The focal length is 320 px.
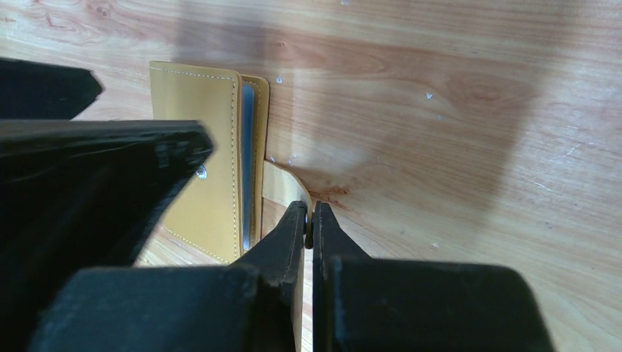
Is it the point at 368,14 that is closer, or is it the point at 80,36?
the point at 368,14

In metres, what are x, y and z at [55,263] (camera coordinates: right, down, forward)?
(-0.060, 0.021, 0.074)

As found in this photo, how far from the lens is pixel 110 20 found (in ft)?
0.665

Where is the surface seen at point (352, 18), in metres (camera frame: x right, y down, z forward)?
(0.018, -0.062, 0.125)

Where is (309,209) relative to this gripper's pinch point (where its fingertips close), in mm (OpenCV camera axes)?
(7, -1, 7)

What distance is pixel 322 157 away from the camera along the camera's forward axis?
0.149 meters

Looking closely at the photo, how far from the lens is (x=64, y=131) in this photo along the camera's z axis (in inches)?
2.71

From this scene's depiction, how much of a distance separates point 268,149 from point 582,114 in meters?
0.126

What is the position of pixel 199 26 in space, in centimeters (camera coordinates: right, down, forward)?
(-5.8, -7.8, 16.6)

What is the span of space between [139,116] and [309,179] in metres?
0.136

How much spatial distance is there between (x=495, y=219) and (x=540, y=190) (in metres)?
0.018

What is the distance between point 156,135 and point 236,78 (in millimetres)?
61

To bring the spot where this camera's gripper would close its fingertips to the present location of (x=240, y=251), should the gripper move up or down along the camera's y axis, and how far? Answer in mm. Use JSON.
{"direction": "down", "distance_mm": 25}

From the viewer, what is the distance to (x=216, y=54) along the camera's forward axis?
165 mm

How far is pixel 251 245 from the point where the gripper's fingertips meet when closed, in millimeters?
43

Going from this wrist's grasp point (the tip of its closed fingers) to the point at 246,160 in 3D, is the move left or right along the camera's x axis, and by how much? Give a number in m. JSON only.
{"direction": "left", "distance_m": 0.025}

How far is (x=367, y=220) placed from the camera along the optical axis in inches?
5.75

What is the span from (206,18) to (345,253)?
142 mm

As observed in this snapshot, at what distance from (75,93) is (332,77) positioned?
0.116 meters

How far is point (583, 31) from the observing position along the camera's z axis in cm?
9.2

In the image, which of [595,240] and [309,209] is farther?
[309,209]

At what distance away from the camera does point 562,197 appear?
4.14 inches

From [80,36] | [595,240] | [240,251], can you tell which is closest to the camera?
[595,240]

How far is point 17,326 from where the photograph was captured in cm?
7.2

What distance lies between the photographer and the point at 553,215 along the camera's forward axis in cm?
10.8

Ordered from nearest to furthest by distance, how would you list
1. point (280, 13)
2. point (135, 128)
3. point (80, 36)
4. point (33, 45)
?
point (135, 128)
point (280, 13)
point (80, 36)
point (33, 45)

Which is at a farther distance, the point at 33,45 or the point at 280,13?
the point at 33,45
